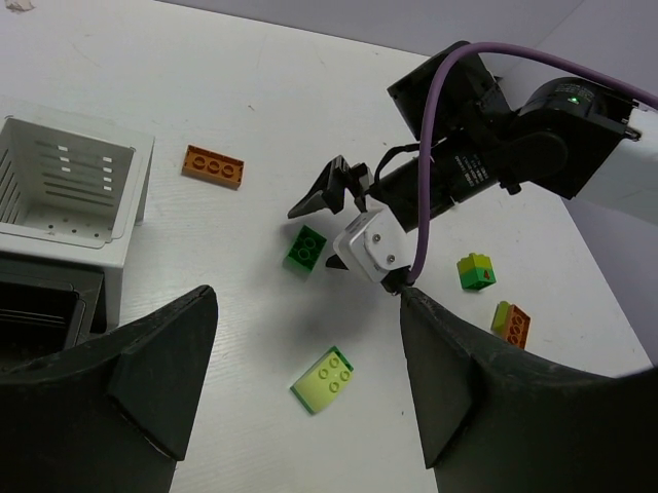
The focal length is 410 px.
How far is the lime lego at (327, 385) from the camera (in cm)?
38.8
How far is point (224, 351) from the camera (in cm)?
37.8
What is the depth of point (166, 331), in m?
0.103
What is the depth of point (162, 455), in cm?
10.2
